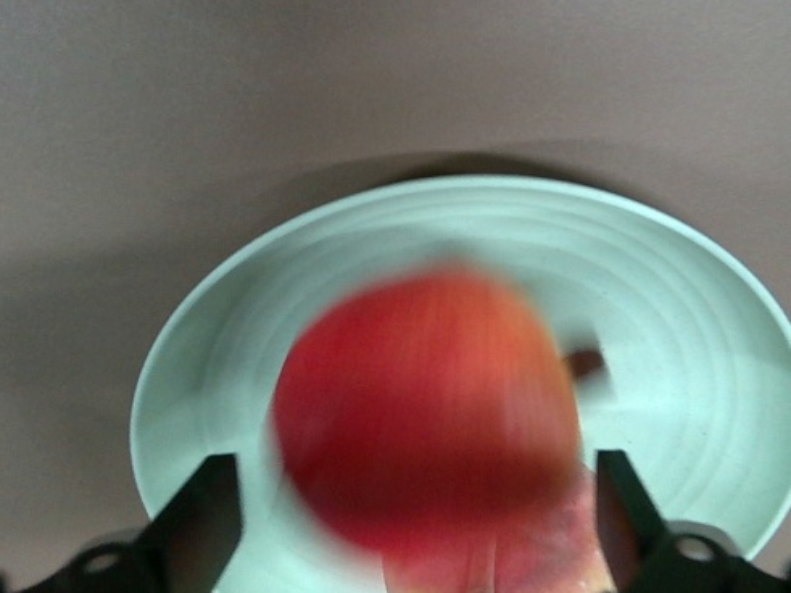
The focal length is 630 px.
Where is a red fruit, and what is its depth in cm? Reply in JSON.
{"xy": [424, 410], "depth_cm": 15.1}
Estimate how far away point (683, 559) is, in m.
0.103
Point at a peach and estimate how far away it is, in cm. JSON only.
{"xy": [503, 568], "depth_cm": 16.4}
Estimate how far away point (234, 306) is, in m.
0.189
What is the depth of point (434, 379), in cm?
15.3
